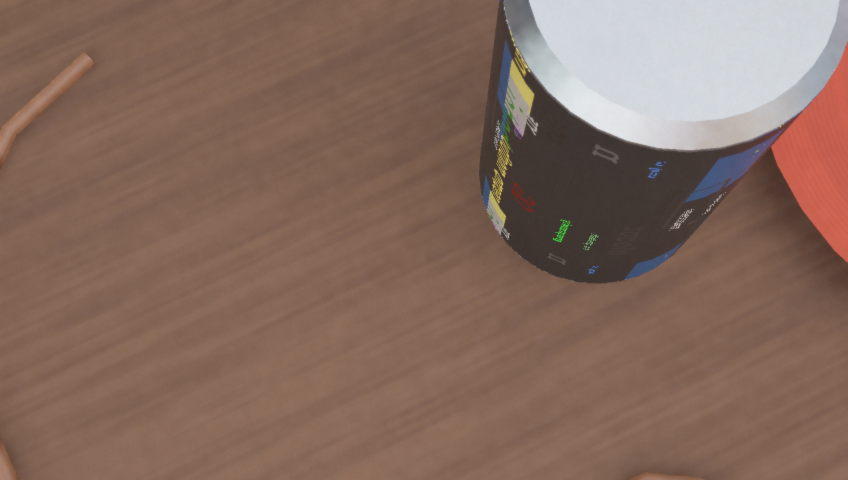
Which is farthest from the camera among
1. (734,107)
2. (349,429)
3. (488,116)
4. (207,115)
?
(207,115)

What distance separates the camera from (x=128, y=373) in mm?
303

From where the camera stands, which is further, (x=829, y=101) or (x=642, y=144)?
(x=829, y=101)

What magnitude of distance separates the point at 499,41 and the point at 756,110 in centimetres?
5.4

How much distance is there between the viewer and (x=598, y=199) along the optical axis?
23.0 centimetres

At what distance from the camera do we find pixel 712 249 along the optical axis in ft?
1.019

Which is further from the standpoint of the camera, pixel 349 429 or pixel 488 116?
pixel 349 429

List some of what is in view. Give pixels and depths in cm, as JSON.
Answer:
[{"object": "can", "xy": [639, 119], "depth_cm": 19.2}]

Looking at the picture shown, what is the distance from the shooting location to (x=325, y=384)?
30.2 centimetres

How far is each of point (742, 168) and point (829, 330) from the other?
4.24 inches

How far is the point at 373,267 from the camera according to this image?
1.018ft

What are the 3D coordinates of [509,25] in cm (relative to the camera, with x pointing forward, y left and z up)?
(20.1, -1.6, 4.0)

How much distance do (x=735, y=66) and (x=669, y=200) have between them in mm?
39

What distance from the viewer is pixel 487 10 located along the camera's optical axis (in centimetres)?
33.0

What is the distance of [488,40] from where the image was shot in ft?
1.076

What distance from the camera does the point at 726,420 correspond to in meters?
0.298

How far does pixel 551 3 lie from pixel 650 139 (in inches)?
1.22

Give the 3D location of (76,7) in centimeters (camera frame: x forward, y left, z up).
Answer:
(33.2, 10.8, 7.2)
